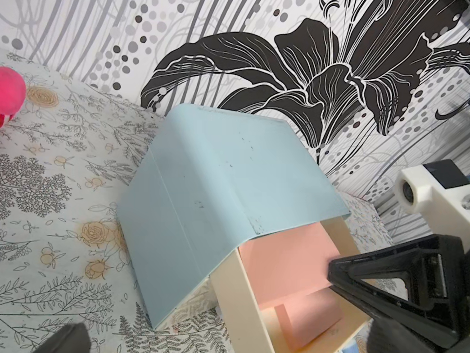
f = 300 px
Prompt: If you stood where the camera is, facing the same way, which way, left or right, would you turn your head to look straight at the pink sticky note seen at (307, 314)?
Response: right

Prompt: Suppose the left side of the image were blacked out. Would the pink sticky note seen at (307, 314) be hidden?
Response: no

